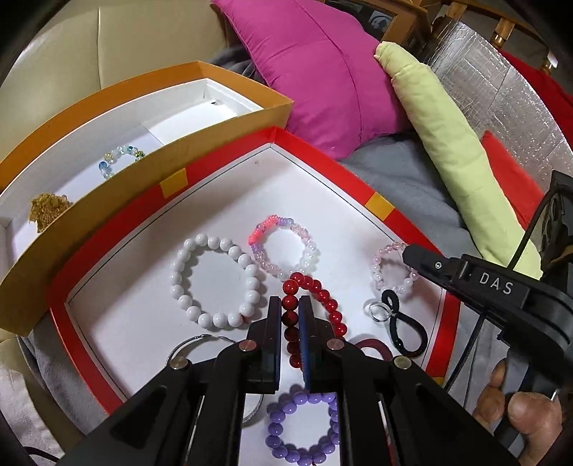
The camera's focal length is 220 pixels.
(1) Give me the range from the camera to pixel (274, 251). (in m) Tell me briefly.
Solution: Along the camera's viewing axis, pixel (274, 251) is 0.164 metres out.
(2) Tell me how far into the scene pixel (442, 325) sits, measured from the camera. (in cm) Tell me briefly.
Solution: In camera coordinates, pixel (442, 325) has a depth of 16.1 centimetres.
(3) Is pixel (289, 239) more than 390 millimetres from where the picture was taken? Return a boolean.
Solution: False
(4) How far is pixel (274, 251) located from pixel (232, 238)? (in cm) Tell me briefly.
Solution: The actual distance between pixel (274, 251) and pixel (232, 238) is close to 3.3 centimetres.
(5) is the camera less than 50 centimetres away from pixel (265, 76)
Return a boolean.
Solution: True
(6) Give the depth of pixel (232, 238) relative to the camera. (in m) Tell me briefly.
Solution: The distance between the lens and pixel (232, 238) is 0.162 metres.
